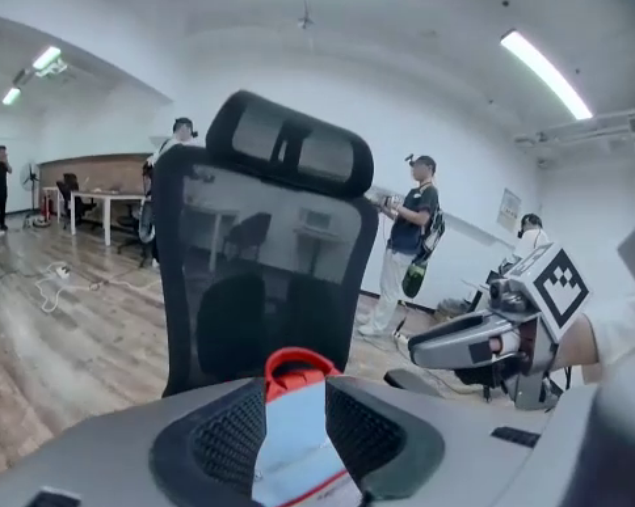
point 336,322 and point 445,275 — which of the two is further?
point 445,275

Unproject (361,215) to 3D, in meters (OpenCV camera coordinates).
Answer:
(0.113, -0.099, 0.507)

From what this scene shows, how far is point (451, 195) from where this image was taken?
2.55 meters

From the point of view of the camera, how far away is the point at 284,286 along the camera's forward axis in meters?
0.42

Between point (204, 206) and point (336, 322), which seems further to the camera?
point (336, 322)

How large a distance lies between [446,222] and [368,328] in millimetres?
1959

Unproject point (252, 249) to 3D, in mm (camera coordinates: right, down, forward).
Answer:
(-131, -10, 388)

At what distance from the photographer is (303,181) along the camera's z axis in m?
0.45

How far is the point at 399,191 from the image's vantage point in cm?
256.0

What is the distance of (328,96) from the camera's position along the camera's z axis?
2.29m

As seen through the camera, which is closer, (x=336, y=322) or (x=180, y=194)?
(x=180, y=194)

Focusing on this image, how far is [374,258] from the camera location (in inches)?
109.25

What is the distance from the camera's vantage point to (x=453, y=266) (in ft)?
9.07

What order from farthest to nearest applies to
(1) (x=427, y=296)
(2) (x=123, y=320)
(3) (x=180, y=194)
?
(1) (x=427, y=296)
(2) (x=123, y=320)
(3) (x=180, y=194)

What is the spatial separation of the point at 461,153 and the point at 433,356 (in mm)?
3345

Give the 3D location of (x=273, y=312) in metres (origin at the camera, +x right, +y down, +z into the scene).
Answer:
(-0.096, 0.129, 0.411)

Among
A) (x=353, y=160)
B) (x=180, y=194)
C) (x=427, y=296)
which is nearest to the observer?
(x=180, y=194)

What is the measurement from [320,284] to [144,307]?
164.1 centimetres

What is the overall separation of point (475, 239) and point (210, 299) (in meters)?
3.55

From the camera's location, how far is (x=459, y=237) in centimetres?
268.2

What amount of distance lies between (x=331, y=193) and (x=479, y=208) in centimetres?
324.6

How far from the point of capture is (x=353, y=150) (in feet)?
1.46

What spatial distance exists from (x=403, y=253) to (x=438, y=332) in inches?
59.56
